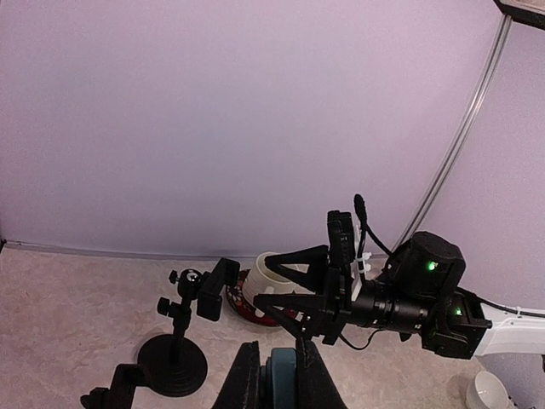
### What's the range from the camera to the point at (135, 124)?
(A) 28.9 cm
(B) 17.3 cm
(C) 48.2 cm
(D) 80.3 cm
(C)

### Need the farther of the point at (192, 289) and the point at (94, 294) from the camera.
(A) the point at (192, 289)
(B) the point at (94, 294)
(B)

### Estimate how far from the lens the point at (220, 114) is.
(A) 74.8 cm
(B) 53.4 cm
(C) 27.2 cm
(D) 38.1 cm
(B)

### What distance is the point at (261, 175) from the camera at?
(A) 64.0 cm
(B) 35.4 cm
(A)

